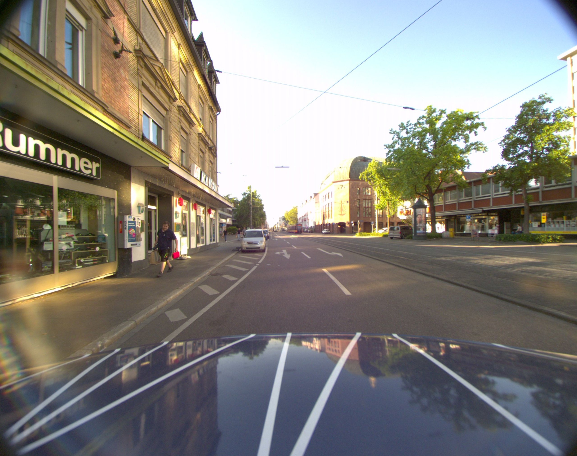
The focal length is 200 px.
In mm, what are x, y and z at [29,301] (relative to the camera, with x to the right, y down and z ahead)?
(-5090, 1449, 4051)

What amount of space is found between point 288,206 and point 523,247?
134 feet

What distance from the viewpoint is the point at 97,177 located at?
555cm

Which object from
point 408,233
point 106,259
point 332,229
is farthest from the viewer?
point 332,229

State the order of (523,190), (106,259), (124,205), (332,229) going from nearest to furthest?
(106,259), (124,205), (523,190), (332,229)

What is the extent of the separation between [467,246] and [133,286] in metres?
24.5

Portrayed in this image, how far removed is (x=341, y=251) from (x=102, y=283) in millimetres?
12116

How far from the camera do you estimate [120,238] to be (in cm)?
626

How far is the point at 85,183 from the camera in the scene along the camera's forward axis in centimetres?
521

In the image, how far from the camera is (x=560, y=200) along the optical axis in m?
19.9

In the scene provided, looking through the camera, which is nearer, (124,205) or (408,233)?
(124,205)

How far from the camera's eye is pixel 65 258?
546 centimetres

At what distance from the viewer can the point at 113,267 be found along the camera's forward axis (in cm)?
618

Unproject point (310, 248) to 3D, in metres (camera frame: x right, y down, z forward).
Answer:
(1.85, 1.69, 16.96)

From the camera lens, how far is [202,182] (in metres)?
11.9

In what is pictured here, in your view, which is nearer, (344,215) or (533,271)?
(533,271)

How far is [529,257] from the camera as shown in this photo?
36.9 ft

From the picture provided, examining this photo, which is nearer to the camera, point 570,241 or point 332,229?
point 570,241

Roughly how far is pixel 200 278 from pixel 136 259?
2.58m

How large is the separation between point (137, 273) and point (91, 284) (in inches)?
74.9

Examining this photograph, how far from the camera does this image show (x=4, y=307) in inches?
144

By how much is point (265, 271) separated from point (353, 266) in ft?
12.5

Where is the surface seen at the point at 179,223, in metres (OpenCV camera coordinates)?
(-5.79, -0.23, 10.95)
